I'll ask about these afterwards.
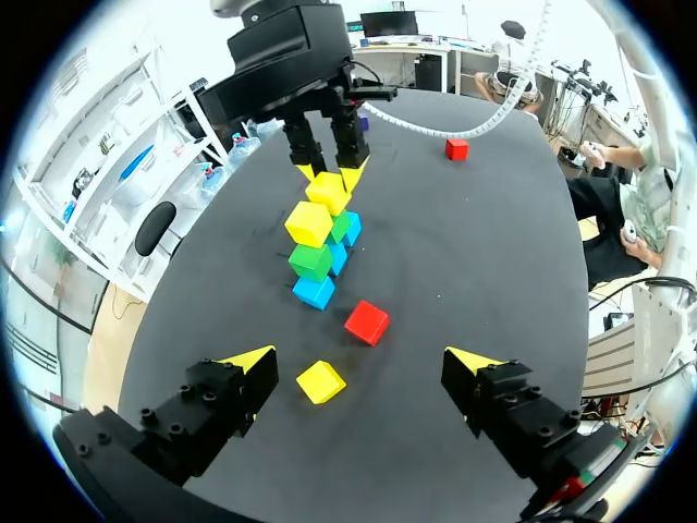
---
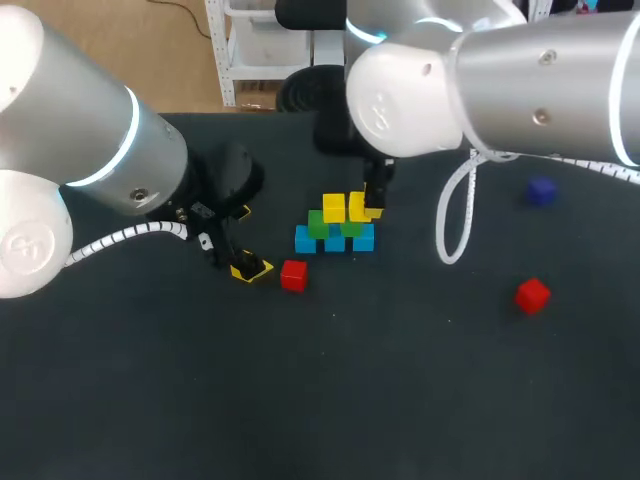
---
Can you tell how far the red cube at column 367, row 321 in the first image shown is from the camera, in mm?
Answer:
207 millimetres
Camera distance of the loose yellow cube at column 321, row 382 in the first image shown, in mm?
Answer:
184 millimetres
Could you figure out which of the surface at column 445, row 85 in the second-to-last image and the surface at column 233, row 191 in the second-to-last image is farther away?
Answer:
The surface at column 445, row 85 in the second-to-last image
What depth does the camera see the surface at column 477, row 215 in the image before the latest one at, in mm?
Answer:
277 millimetres
